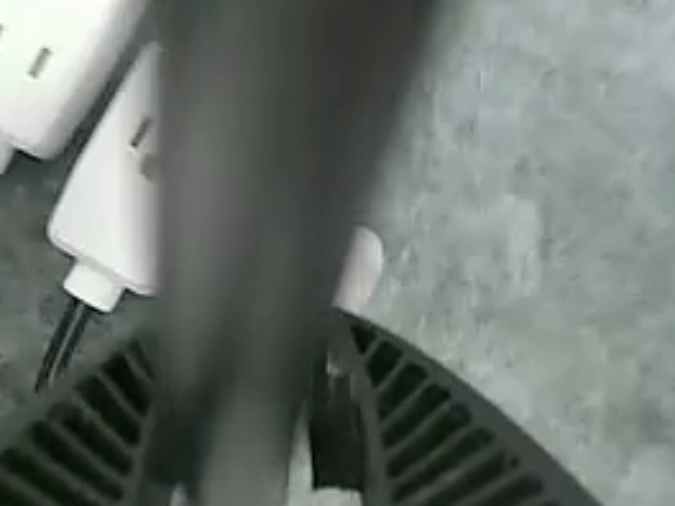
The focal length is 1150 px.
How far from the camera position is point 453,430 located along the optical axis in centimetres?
11.3

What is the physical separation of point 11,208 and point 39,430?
16.6 cm

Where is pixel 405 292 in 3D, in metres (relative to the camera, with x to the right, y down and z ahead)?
(0.015, 0.009, 0.257)

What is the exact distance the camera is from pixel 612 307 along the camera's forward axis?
25.3cm

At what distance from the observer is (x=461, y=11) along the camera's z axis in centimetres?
25.5

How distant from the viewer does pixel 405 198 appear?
0.844ft

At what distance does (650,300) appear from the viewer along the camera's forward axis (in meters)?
0.25

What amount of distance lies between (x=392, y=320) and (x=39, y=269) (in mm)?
80

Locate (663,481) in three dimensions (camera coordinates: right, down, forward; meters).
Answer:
(0.069, 0.048, 0.252)

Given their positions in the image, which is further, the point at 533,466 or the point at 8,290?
the point at 8,290

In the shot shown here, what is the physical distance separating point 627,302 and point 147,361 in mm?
157

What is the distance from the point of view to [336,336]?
5.03 inches

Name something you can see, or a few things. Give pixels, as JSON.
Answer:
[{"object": "white plug", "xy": [361, 267]}]

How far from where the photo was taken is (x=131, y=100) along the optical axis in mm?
245

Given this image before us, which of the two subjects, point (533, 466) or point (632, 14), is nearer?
point (533, 466)

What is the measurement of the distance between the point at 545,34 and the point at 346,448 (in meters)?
0.16

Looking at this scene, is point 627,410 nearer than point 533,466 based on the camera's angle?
No

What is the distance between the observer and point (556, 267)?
254mm
